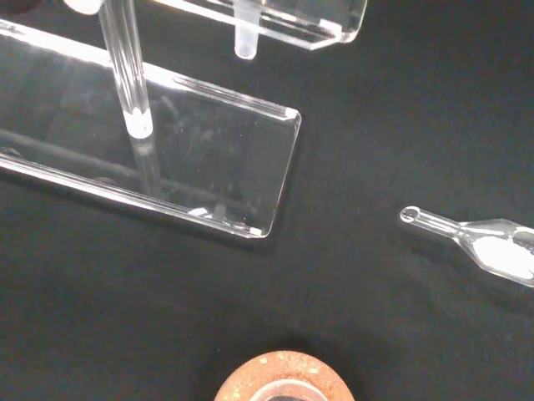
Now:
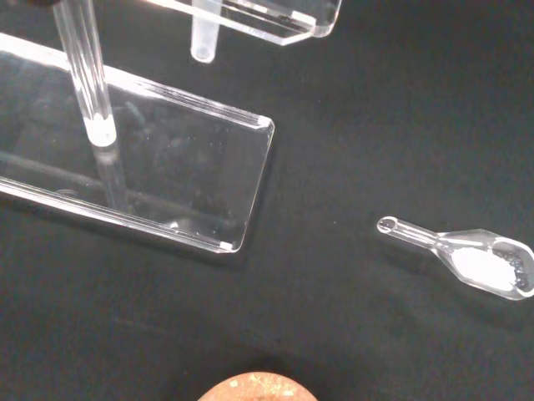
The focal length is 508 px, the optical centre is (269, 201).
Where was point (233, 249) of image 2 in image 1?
[262, 234]
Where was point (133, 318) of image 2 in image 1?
[169, 299]
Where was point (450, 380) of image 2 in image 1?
[470, 363]
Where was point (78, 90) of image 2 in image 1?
[118, 86]
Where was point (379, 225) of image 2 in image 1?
[402, 214]
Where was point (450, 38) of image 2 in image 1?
[476, 30]
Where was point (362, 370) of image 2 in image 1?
[384, 352]
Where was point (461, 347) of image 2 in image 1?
[481, 332]
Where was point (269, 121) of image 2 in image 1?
[296, 113]
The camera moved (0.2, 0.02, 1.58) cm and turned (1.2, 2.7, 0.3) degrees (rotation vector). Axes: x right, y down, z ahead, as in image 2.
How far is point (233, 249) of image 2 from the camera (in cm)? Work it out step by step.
In image 1: (262, 234)
Lens distortion: small
Corrected for the turn = (262, 234) rotated by (-1.2, -2.7, -0.3) degrees = (238, 245)
Shift in x = 238 - 233 = 5 px, too small to triangulate
Depth ≈ 30.6 cm
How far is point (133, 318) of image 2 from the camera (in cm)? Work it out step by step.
In image 1: (169, 299)
Lens distortion: small
Corrected for the turn = (169, 299) rotated by (-1.2, -2.7, -0.3) degrees = (144, 312)
Shift in x = 144 - 133 = 11 px
Pixels from centre = 144 - 269 = -125 px
Depth = (focal length * move right - pixels from centre * move ahead) / shift = (508 * 0.2 - (-125) * 1.58) / 11 = (101.6 - (-197.5)) / 11 = 299.1 / 11 = 27.2 cm
